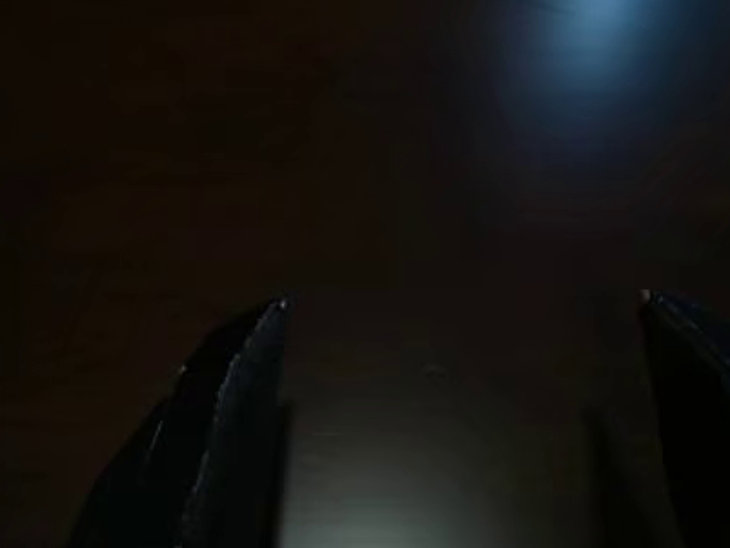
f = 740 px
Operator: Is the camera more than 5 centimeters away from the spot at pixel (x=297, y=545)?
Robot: Yes.
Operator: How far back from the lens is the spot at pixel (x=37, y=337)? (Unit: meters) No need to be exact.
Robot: ~0.13 meters.
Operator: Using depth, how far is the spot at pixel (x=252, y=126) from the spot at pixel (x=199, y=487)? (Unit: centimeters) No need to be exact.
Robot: ~10 centimeters.
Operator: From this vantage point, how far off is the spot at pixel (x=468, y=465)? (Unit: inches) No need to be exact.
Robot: ~5 inches.
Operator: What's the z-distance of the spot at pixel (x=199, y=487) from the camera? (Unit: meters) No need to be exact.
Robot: ~0.08 meters.
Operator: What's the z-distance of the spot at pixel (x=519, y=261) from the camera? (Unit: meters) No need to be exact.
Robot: ~0.14 meters.
